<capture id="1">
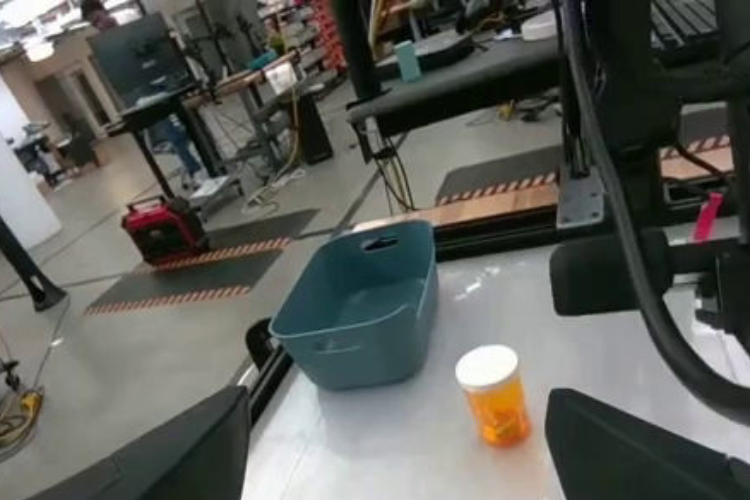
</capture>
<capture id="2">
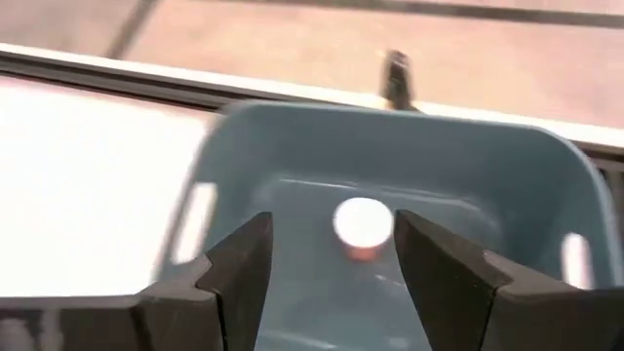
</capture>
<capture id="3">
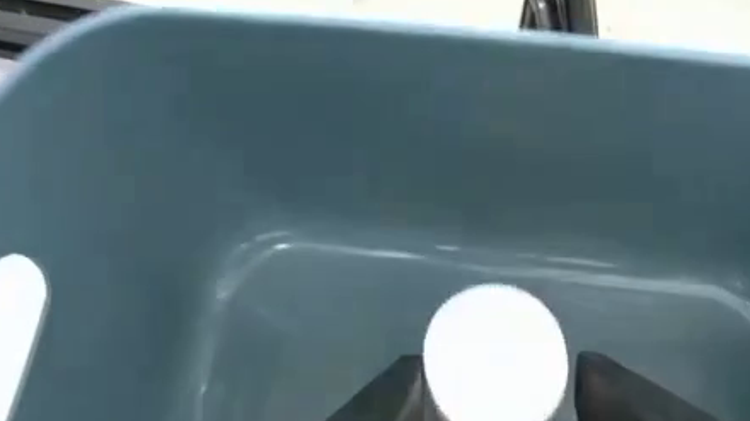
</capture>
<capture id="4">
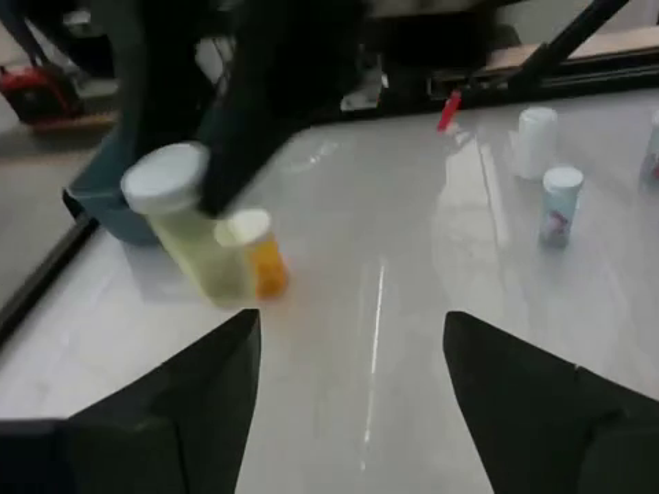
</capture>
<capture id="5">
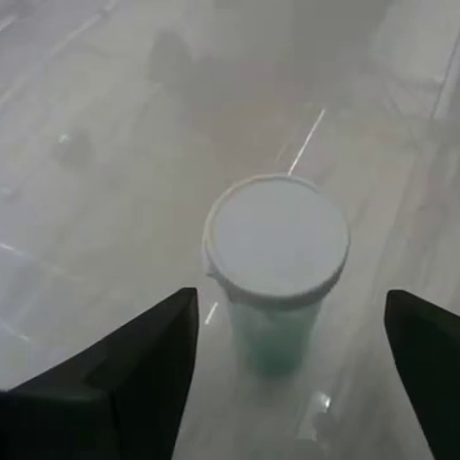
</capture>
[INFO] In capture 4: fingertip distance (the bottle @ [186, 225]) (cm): 6.7
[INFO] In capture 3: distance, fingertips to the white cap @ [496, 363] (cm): 0.9
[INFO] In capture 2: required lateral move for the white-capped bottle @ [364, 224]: right
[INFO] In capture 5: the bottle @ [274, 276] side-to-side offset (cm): left 0.7
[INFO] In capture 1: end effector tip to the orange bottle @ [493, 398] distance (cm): 29.7
